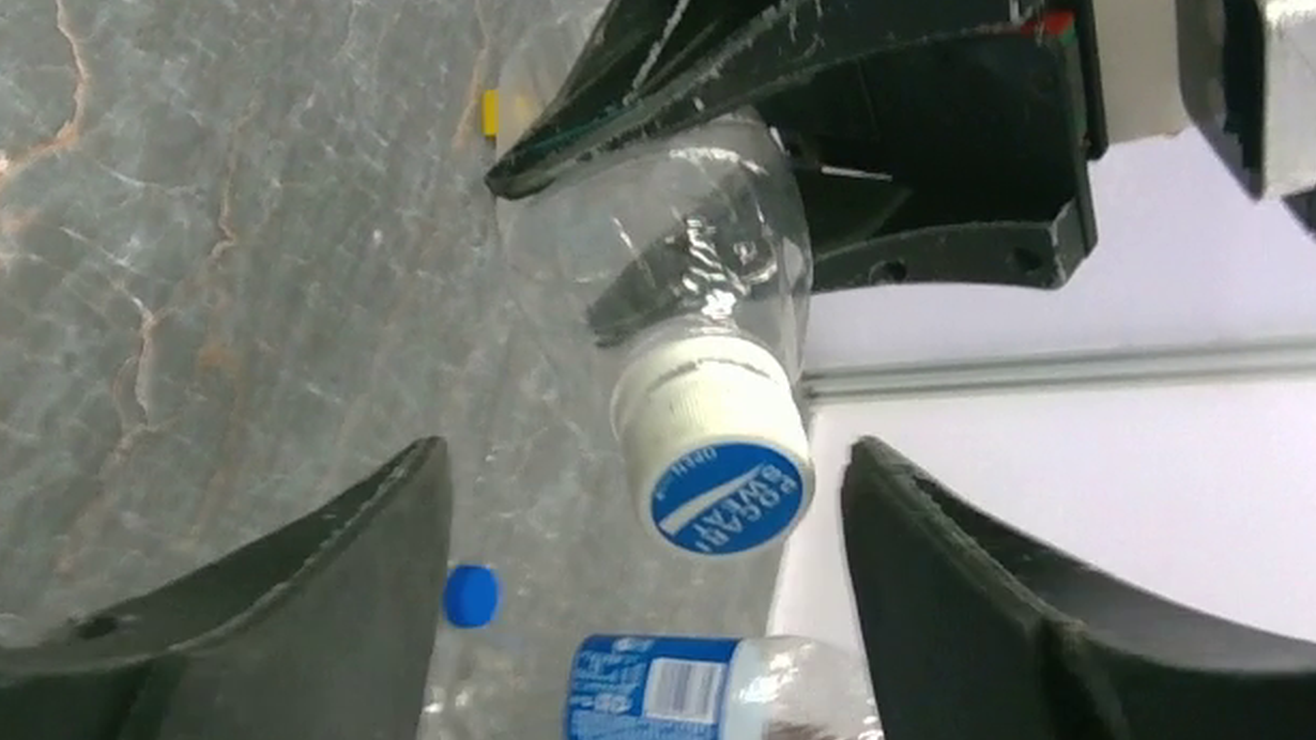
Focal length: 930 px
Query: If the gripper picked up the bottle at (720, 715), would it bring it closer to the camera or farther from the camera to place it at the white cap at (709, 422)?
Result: Closer
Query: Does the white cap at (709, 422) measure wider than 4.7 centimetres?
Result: No
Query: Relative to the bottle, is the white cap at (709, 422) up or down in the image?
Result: Up
